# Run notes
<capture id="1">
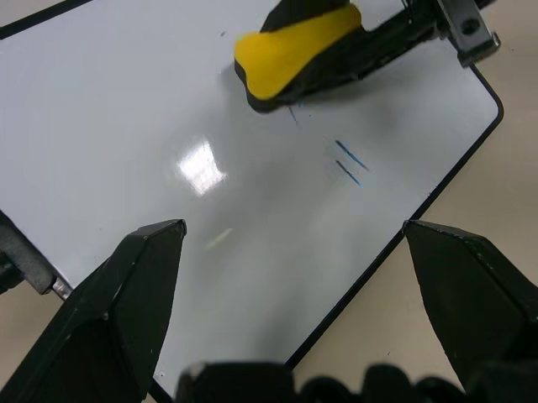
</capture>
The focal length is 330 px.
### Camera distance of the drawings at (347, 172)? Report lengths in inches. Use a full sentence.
The estimated depth of the drawings at (347, 172) from the camera is 7.2 inches.

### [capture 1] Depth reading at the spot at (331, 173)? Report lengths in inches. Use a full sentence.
The image puts the spot at (331, 173) at a depth of 7.1 inches.

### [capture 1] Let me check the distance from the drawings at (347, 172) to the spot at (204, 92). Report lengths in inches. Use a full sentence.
Going straight from the drawings at (347, 172) to the spot at (204, 92) covers 3.4 inches.

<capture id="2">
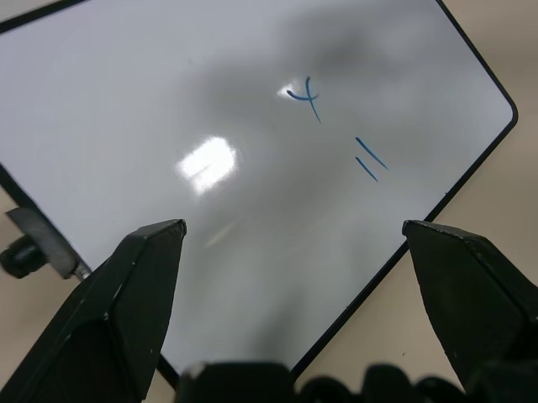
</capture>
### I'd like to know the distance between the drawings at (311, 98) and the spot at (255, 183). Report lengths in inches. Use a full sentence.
Taking depth into account, the drawings at (311, 98) and the spot at (255, 183) are 2.4 inches apart.

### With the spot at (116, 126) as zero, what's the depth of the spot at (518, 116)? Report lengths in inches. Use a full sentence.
The front-to-back separation from the spot at (116, 126) back to the spot at (518, 116) is 3.3 inches.

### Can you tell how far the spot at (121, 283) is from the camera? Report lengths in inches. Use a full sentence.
The distance between the lens and the spot at (121, 283) is 2.5 inches.

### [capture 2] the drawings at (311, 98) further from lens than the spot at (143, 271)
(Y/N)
Y.

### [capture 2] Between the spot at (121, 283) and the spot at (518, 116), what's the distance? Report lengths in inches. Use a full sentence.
The vector from the spot at (121, 283) to the spot at (518, 116) has a length of 10.9 inches.

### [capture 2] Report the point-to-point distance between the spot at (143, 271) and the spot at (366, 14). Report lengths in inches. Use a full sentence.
The distance separating the spot at (143, 271) and the spot at (366, 14) is roughly 8.3 inches.

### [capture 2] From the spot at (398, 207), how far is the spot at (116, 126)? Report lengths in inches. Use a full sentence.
The Euclidean distance from the spot at (398, 207) to the spot at (116, 126) measures 5.9 inches.

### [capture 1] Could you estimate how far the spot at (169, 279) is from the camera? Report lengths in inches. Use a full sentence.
The spot at (169, 279) lies at roughly 3.5 inches from the camera.

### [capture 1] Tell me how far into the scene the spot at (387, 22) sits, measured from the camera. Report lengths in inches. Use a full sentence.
The distance from the camera to the spot at (387, 22) comes out to 5.5 inches.

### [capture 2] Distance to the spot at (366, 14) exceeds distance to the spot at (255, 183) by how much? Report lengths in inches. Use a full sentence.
The range offset of the spot at (366, 14) beyond the spot at (255, 183) is 1.8 inches.

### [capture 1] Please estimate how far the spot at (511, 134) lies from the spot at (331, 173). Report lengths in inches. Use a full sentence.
The direct distance between the spot at (511, 134) and the spot at (331, 173) works out to 5.6 inches.

